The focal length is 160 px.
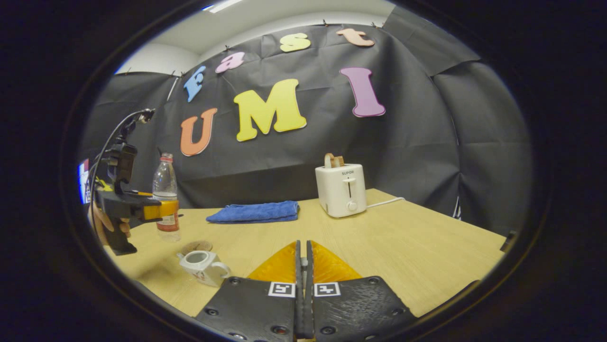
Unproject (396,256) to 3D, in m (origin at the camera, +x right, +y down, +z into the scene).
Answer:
(0.153, 0.154, 0.184)

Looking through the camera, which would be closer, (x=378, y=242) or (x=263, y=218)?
(x=378, y=242)

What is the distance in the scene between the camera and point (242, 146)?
686 millimetres

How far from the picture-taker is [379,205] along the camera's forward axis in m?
0.455

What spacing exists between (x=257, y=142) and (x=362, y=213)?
0.564 m

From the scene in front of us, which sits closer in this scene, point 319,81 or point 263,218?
point 263,218

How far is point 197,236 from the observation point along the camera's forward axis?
1.124 ft

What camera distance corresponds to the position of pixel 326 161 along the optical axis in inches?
21.21

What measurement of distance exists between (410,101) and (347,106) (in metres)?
0.327

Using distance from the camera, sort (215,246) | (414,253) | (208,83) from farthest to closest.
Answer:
(208,83) > (215,246) > (414,253)

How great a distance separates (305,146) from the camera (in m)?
0.641

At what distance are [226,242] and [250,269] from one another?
15.7cm

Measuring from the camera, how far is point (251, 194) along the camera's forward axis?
0.694m

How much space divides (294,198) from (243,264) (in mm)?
469

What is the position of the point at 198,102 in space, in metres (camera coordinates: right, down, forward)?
(-0.737, -0.572, 0.734)

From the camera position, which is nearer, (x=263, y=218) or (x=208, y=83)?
(x=263, y=218)

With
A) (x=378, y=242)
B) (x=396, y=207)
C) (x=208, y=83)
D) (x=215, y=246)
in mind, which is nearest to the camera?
(x=378, y=242)

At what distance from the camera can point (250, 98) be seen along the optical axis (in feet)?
2.198

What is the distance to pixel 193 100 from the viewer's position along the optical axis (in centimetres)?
74.0

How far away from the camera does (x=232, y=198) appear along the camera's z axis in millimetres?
707

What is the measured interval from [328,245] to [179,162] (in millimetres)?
1007

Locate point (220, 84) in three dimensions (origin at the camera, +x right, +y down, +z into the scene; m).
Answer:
(-0.565, -0.680, 0.711)

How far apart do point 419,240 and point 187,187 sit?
3.580 ft
